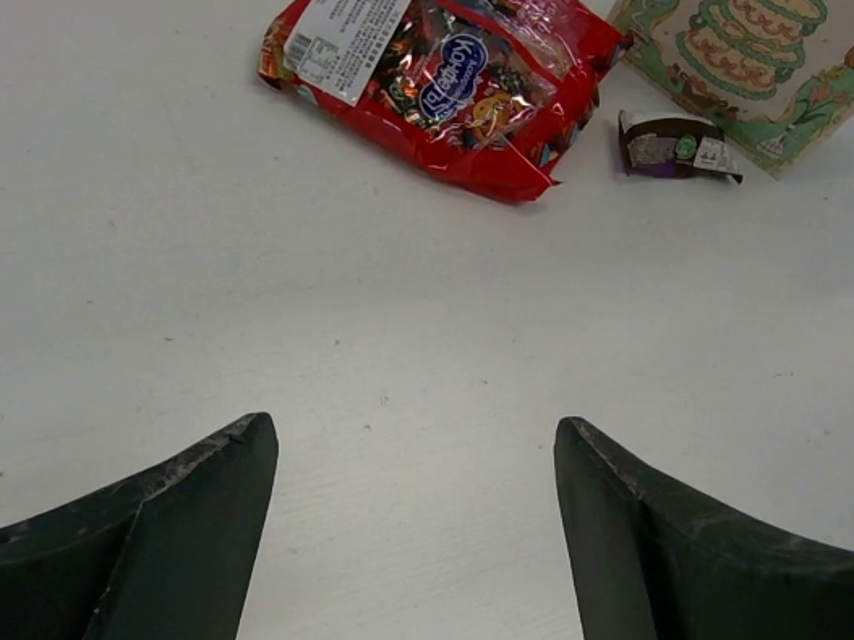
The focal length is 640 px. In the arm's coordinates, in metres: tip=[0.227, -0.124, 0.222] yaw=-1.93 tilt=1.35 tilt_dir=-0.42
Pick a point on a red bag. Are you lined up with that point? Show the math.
Red bag: at (467, 67)
Where the gripper would land if lowered straight down: (305, 561)
Gap right in the image ~ 0.072 m
Gap up in the image ~ 0.327 m
Image right, in the arm's axes = (cos(yaw), sin(yaw)) = (cos(-1.93), sin(-1.93)) = (-0.352, -0.936)
Image up, in the arm's axes = (-sin(yaw), cos(yaw)) = (0.936, -0.352)
Move = gap right * image right + gap up * image up = 0.072 * (-0.352, -0.936) + 0.327 * (0.936, -0.352) = (0.281, -0.182) m
New position = tip + move = (0.227, -0.124) + (0.281, -0.182) = (0.508, -0.306) m
Length of the move = sqrt(0.281**2 + (-0.182)**2) = 0.335 m
Lined up (within 0.02 m)? 0.335 >= 0.02, so no
